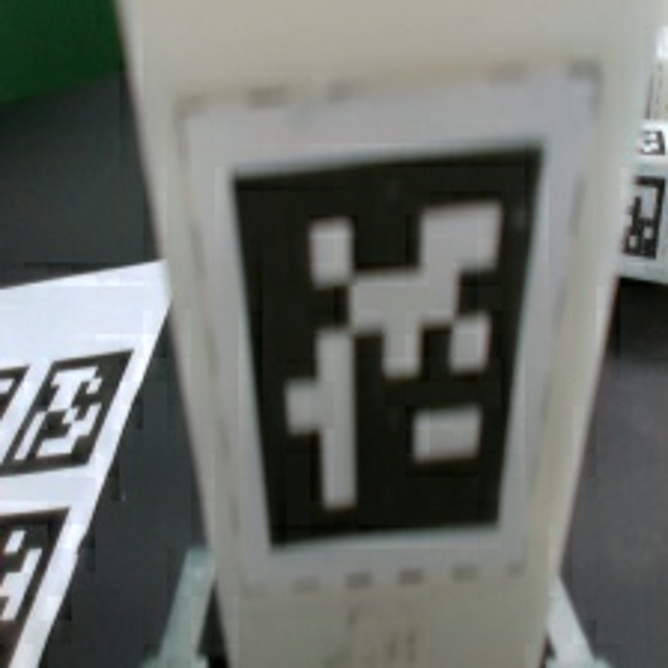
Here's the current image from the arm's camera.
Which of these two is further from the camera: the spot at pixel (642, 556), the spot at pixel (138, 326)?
spot at pixel (138, 326)
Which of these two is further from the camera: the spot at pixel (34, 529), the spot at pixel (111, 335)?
spot at pixel (111, 335)
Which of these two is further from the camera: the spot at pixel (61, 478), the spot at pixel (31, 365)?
spot at pixel (31, 365)
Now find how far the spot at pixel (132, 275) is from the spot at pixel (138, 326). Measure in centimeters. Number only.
3.5
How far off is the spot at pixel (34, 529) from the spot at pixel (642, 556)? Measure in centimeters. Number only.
22.2
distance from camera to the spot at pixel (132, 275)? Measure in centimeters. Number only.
28.0
